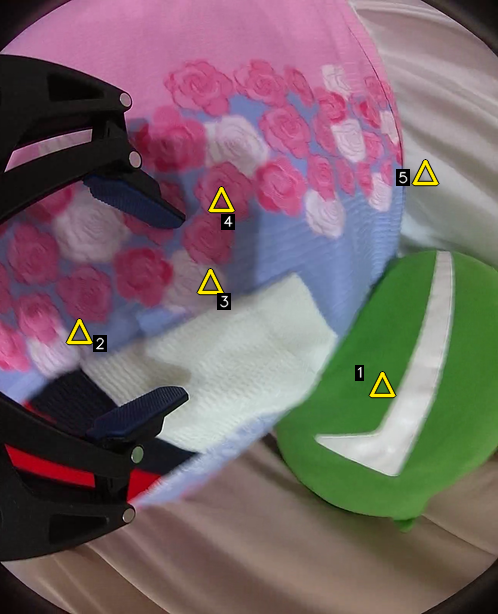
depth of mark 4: 4.5 inches
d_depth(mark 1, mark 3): 2.0 inches
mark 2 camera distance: 3.9 inches
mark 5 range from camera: 6.3 inches
